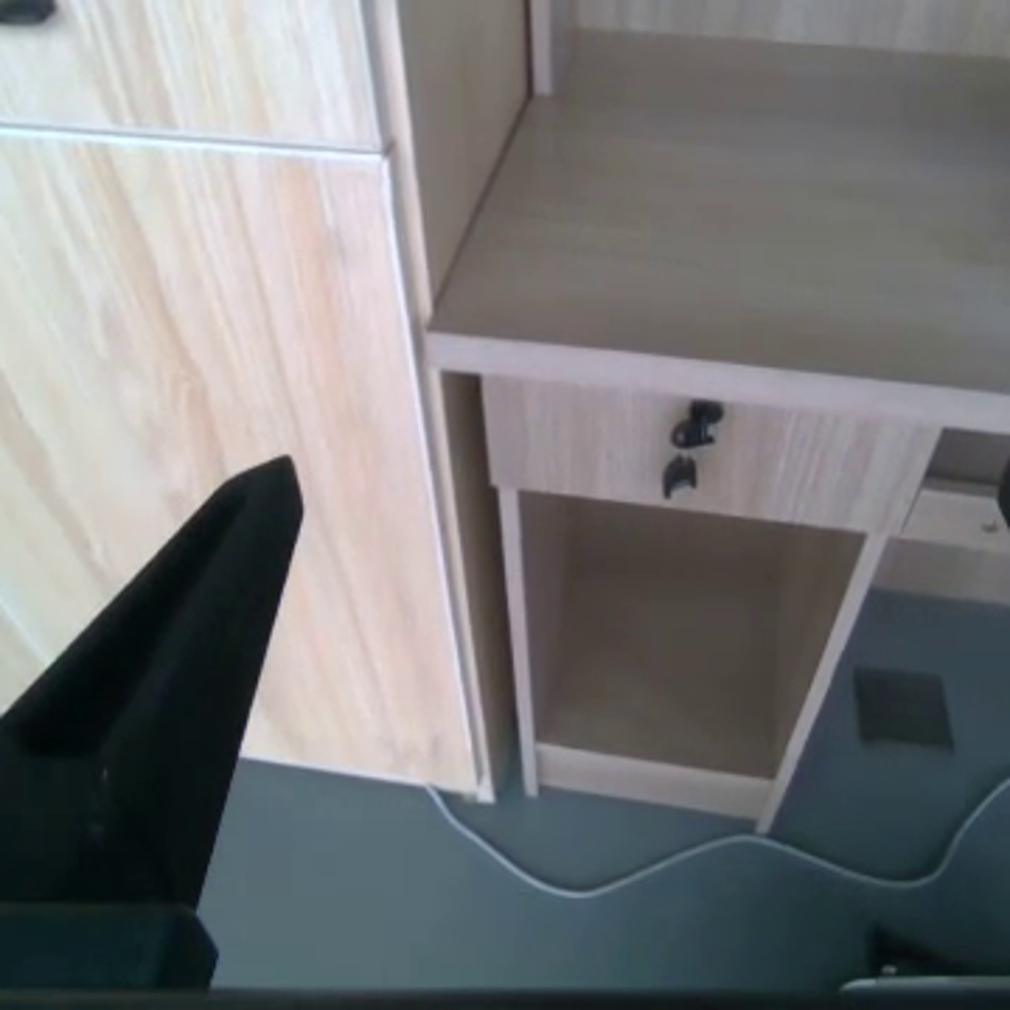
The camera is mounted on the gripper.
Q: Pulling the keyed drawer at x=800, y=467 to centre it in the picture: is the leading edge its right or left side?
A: left
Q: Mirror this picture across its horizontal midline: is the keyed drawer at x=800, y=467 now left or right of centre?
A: right
